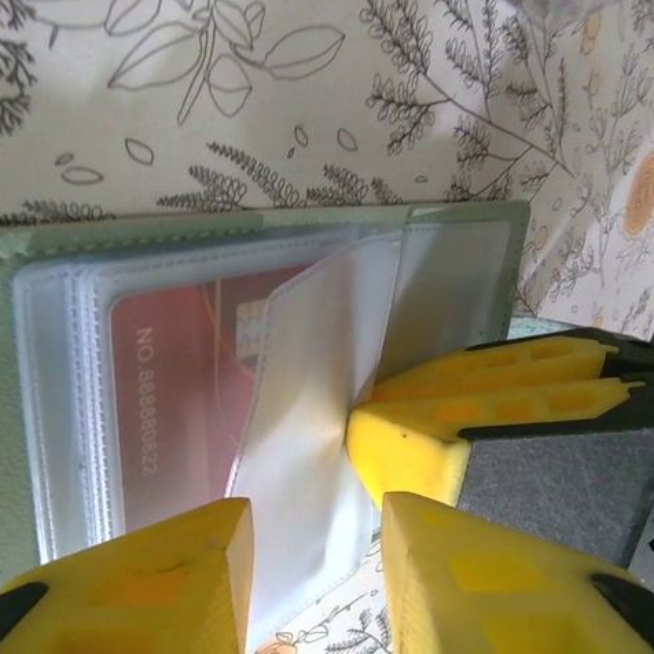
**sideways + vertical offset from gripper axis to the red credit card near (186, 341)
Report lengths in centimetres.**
Left by 2 cm, up by 3 cm

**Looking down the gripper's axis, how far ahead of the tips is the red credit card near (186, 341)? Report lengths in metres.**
Around 0.01 m

